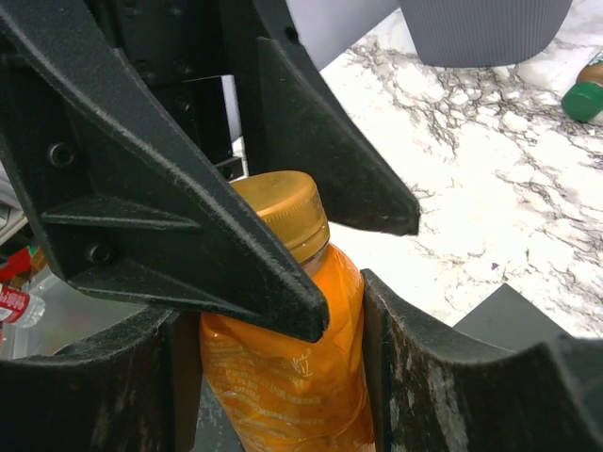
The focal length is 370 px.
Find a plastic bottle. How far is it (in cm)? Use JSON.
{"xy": [22, 310], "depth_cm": 71.4}
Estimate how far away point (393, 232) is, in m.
0.125
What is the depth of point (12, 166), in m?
0.090
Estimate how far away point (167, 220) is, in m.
0.086
